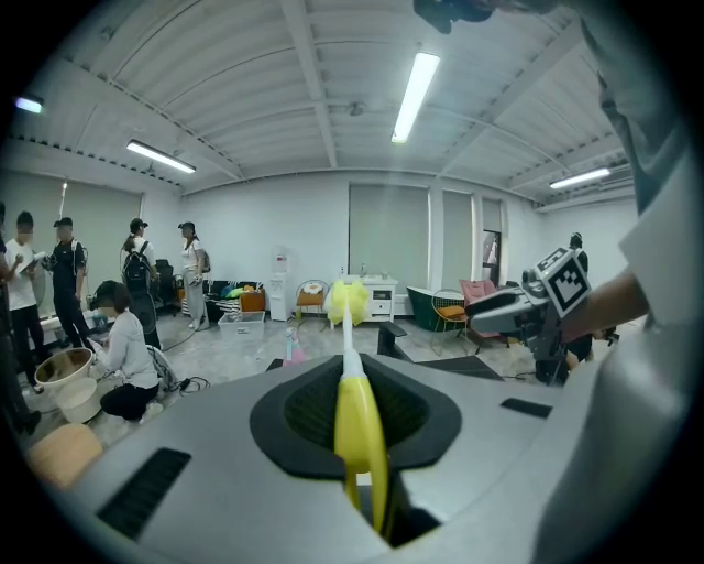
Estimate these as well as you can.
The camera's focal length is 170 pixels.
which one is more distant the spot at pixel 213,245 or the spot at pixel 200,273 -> the spot at pixel 213,245
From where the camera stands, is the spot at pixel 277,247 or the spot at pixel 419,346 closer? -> the spot at pixel 419,346
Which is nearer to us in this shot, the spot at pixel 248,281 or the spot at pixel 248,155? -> the spot at pixel 248,155
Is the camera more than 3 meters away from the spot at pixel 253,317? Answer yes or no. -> no
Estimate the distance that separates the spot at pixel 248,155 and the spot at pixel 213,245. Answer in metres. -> 1.91 meters
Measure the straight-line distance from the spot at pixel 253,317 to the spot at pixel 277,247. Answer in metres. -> 1.22 meters
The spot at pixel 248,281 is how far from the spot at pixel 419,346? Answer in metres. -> 3.17 meters
